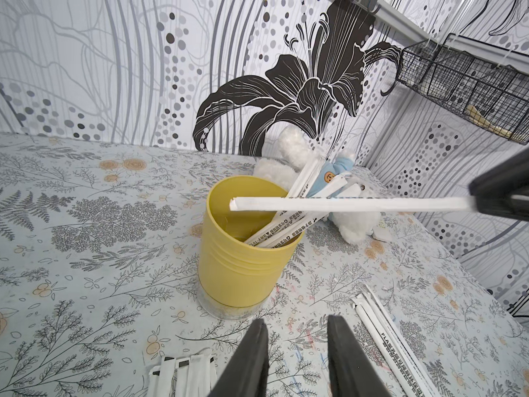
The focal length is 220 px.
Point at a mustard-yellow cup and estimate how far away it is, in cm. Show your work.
Pixel: (239, 269)
Edges: (201, 243), (292, 253)
Size in pixels = √((292 - 201)² + (253 - 243)²) = 92 px
Real size ≈ 9.9 cm
Depth = focal length × real size / size in pixels = 220 × 9.9 / 92 = 23.7 cm
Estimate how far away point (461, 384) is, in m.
0.366
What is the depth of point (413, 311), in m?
0.443
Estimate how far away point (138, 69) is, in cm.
44.9
